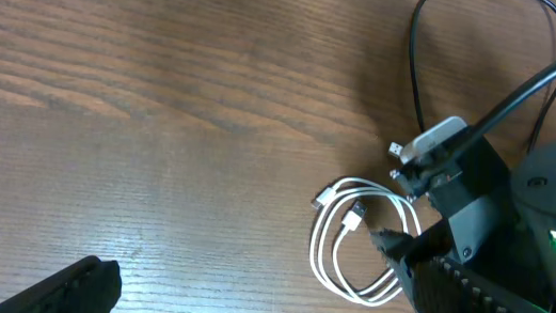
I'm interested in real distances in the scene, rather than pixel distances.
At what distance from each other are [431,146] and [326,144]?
12.3 centimetres

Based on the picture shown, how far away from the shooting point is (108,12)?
0.272 m

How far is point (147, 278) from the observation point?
0.283 m

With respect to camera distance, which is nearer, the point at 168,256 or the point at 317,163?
the point at 168,256

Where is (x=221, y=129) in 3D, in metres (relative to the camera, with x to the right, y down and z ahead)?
(-0.049, -0.023, 0.299)

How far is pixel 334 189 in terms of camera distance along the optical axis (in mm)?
326

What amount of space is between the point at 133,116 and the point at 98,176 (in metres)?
0.055

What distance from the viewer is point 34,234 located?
0.259 meters

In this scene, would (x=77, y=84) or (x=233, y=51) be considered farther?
(x=233, y=51)

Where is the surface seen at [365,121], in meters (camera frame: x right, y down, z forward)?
(0.084, -0.034, 0.339)

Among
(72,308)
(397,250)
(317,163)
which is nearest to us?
(72,308)

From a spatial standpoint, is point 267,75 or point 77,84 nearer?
point 77,84

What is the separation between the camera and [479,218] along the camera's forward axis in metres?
0.213

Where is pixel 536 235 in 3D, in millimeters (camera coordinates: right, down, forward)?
(103, 32, 140)

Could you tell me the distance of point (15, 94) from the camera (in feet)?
0.835

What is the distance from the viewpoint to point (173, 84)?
288 mm

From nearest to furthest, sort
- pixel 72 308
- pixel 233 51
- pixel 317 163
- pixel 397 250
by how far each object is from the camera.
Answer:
pixel 72 308 < pixel 397 250 < pixel 233 51 < pixel 317 163

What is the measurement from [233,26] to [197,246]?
0.632 ft

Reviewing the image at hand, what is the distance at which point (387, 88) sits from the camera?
345 millimetres

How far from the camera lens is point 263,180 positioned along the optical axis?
1.018ft

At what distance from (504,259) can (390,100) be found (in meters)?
0.185

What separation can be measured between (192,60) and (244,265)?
18.3 cm

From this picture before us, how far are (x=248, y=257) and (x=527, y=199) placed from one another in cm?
22.2
